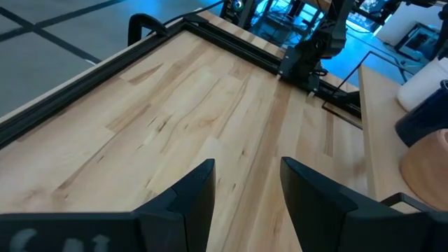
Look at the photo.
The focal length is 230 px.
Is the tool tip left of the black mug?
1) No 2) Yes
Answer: 2
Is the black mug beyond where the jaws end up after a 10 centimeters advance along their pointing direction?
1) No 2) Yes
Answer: 2
